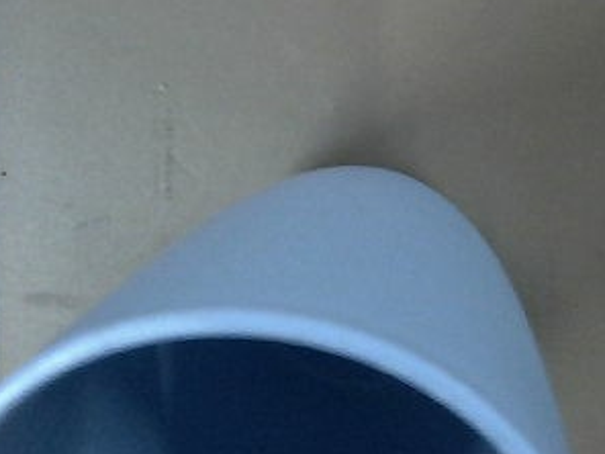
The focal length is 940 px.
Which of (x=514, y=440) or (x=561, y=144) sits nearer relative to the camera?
(x=514, y=440)

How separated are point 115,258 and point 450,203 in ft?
0.246

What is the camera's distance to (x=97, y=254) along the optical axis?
21.4 cm

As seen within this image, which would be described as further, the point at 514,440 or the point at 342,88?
the point at 342,88

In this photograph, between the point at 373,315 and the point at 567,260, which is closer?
the point at 373,315

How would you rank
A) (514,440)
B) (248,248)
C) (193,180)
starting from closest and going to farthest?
1. (514,440)
2. (248,248)
3. (193,180)

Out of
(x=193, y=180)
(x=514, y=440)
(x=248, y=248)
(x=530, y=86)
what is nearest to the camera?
(x=514, y=440)

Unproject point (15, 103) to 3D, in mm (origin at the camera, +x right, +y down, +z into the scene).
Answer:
(-61, -26, 206)

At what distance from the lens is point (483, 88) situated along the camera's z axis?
186 millimetres

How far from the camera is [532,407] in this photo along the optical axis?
0.347ft

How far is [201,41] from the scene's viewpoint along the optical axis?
0.194 metres

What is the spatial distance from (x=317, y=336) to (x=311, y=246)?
0.028m

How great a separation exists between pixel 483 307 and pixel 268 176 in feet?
0.270

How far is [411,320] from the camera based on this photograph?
0.105 meters

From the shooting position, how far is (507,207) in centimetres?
19.3

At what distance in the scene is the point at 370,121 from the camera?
7.58 inches

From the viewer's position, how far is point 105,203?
21.0 centimetres

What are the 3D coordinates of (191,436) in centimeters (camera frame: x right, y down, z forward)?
(-2.0, 3.8, 17.8)

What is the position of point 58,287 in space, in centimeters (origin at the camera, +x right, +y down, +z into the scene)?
(-5.4, 1.3, 21.9)

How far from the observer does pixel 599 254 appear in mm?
192

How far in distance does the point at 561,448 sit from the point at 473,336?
0.016 m

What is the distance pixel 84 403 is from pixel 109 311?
0.039 metres

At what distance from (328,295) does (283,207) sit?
5.0 centimetres
